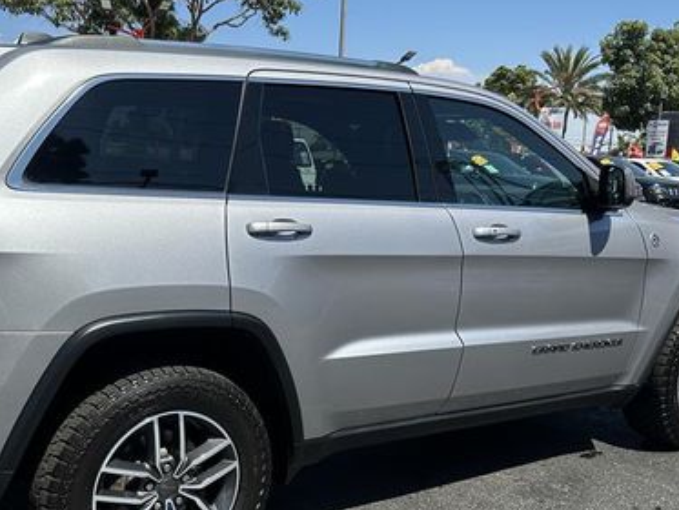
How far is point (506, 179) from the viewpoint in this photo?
372cm

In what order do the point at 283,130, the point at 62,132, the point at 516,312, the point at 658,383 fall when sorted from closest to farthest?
the point at 62,132
the point at 283,130
the point at 516,312
the point at 658,383

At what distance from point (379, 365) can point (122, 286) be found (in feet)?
3.59

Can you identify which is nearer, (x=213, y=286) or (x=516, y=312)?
(x=213, y=286)

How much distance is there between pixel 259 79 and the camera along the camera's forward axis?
9.88ft

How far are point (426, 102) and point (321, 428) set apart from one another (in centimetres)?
143

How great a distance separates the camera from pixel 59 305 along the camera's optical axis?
7.83ft

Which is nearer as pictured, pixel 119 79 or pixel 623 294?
pixel 119 79

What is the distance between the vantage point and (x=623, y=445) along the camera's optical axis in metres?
4.61

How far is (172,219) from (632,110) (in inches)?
2183

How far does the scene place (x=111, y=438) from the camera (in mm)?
2509

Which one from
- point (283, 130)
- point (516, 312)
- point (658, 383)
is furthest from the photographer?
point (658, 383)

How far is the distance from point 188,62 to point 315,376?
121 cm

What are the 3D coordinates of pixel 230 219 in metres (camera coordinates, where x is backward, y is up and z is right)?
(-2.74, 0.12, -0.37)

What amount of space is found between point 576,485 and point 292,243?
82.0 inches

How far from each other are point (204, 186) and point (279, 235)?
0.31 m

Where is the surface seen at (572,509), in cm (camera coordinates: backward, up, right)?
(-371, -115, 105)

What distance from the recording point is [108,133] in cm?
263

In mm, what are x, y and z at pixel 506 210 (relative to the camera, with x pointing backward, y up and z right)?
(-3566, 185, 707)

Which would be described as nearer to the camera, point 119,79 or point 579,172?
point 119,79

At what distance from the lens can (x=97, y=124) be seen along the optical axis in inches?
103

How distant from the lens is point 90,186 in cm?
253

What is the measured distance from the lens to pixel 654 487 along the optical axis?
402 cm
